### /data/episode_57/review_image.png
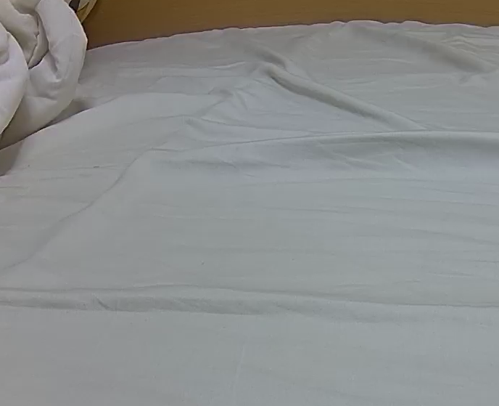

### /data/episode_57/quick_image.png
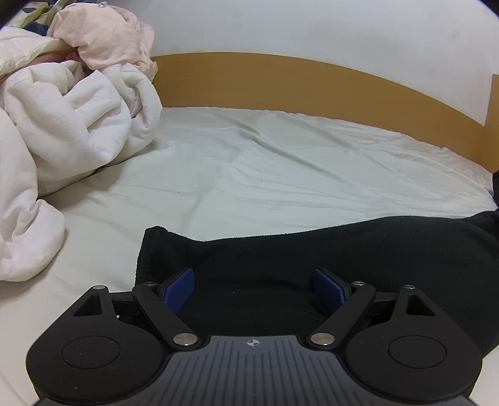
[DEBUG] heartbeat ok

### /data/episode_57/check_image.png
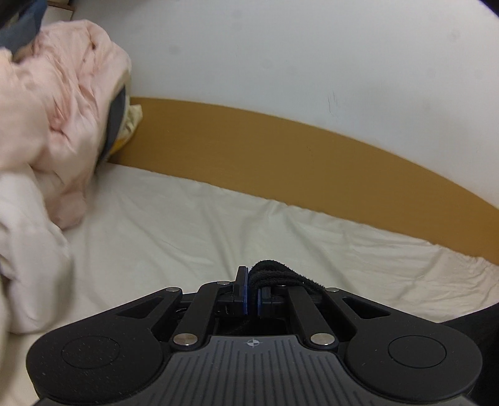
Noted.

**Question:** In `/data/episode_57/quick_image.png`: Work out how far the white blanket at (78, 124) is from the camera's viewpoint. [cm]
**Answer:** 19.6

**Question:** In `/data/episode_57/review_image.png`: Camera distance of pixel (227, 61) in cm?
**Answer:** 68.3

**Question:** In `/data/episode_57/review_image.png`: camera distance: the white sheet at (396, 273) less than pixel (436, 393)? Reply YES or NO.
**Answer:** NO.

